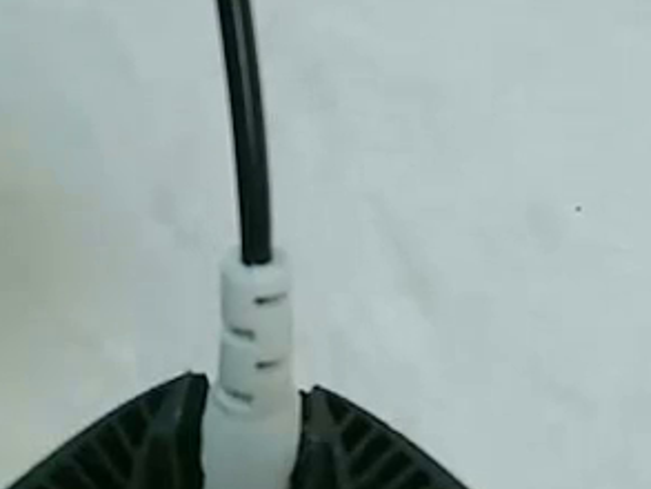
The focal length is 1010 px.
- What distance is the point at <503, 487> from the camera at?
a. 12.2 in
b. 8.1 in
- b. 8.1 in
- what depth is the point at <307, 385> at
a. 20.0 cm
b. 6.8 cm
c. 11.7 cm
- a. 20.0 cm
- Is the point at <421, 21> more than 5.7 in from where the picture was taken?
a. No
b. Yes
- b. Yes
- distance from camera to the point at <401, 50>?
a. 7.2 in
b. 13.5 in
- a. 7.2 in
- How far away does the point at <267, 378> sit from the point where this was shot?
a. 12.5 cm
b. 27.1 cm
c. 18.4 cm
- a. 12.5 cm
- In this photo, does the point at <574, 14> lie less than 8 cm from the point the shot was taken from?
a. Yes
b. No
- b. No
